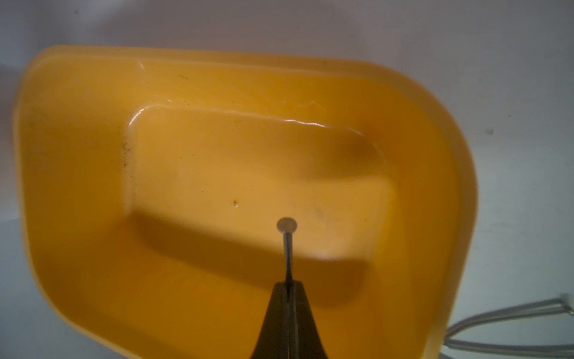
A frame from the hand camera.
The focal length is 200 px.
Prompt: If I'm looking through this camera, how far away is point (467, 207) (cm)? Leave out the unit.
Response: 7.6

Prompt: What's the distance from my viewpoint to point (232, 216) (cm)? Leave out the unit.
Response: 16.6

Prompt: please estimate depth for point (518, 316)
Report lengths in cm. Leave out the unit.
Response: 12.8

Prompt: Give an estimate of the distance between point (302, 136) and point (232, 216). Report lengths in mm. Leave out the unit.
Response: 83

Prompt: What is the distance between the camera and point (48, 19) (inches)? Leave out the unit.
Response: 7.5

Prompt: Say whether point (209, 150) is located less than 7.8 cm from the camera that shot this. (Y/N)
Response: N

